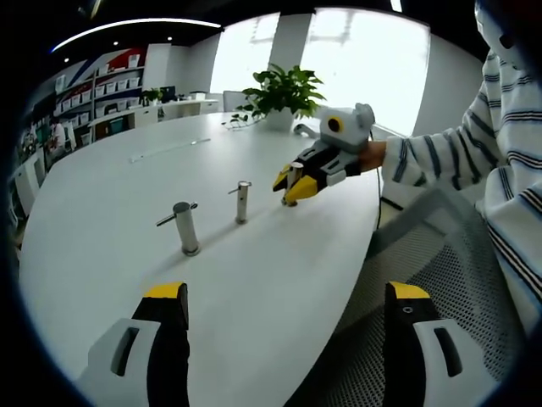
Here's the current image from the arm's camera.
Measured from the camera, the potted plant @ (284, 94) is 73.9 cm away.
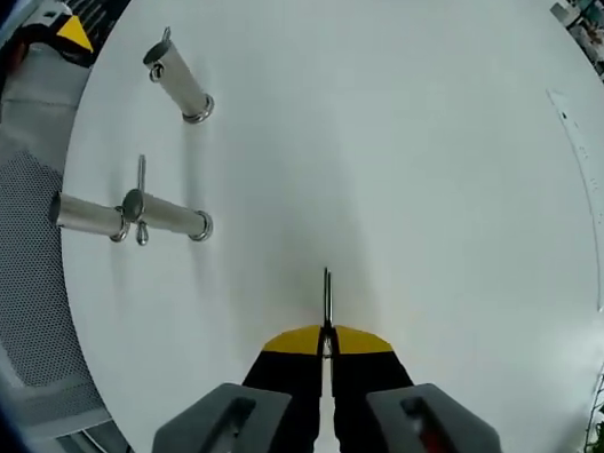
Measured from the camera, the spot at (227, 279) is 12.8 cm away.
